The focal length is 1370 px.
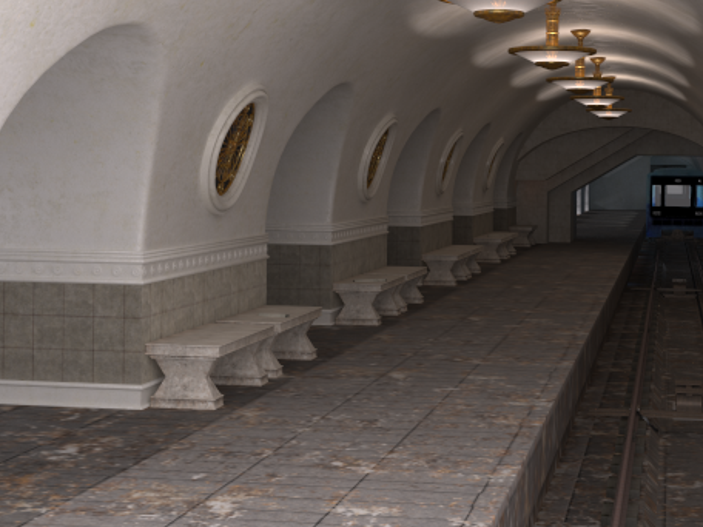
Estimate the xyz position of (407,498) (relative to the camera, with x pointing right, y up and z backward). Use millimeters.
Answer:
(328, -1347, -7958)

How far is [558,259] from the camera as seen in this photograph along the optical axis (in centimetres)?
2950

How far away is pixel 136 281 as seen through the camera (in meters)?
10.8

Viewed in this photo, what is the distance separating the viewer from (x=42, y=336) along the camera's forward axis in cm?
1106

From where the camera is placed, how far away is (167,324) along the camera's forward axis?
449 inches

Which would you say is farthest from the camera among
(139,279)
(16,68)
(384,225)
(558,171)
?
(558,171)

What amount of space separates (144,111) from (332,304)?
6.69 meters

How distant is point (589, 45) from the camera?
22260 millimetres

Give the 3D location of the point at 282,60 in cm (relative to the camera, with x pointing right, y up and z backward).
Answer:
(-63, 185, -1249)

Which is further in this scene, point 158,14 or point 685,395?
point 685,395

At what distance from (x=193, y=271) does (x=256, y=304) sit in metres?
1.96

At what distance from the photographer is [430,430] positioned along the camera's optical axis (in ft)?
32.8

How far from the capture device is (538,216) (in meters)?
36.2

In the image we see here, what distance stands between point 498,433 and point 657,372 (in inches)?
431

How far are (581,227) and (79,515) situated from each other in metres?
40.9

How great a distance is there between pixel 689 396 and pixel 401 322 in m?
3.70

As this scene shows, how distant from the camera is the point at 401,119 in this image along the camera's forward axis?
61.8ft

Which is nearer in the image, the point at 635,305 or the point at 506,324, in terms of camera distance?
the point at 506,324

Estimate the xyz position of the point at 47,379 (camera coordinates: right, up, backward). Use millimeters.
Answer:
(-2383, -906, -11077)

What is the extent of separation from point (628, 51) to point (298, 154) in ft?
27.5

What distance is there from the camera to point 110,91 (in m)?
10.4

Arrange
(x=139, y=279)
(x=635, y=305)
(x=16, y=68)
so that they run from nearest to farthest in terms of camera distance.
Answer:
(x=16, y=68)
(x=139, y=279)
(x=635, y=305)

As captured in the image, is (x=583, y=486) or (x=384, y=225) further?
(x=384, y=225)
